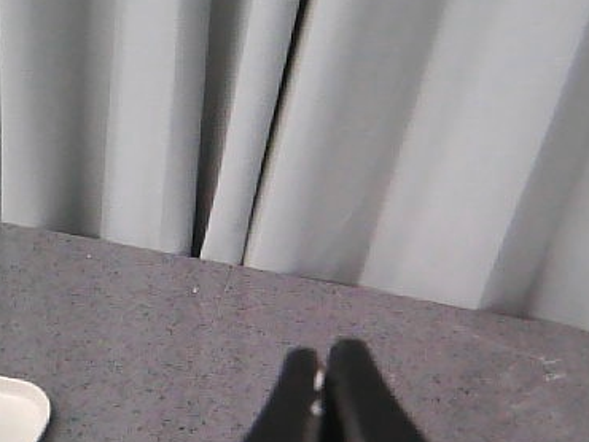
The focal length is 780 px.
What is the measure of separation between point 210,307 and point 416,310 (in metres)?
0.196

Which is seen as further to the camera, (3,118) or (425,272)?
(425,272)

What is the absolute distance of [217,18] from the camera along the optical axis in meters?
0.664

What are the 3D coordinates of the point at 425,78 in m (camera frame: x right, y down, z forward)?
(0.117, -0.127, 0.690)

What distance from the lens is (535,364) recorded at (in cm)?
71.2

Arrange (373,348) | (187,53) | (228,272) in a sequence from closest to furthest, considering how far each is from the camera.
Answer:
1. (187,53)
2. (373,348)
3. (228,272)

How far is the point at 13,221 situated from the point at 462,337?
0.446 meters

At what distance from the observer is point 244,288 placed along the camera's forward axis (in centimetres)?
74.0

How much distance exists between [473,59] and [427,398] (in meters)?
0.289

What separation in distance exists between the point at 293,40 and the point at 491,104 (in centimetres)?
17.7

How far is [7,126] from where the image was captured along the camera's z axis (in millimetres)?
715

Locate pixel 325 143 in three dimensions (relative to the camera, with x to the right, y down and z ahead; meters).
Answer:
(0.028, -0.069, 0.691)

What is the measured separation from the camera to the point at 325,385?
0.326 feet

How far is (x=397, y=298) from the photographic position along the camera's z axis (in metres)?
0.764

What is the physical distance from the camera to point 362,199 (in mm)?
756

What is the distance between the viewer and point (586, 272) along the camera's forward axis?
2.525 ft

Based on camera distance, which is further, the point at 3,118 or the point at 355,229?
the point at 355,229

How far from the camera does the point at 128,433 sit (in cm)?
58.1

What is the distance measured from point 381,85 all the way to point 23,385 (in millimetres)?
376

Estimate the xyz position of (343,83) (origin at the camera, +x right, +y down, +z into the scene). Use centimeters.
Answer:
(4.1, -11.7, 66.1)

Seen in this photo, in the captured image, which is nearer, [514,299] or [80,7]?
[80,7]

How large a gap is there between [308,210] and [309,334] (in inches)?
4.53

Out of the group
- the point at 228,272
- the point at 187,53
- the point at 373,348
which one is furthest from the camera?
the point at 228,272
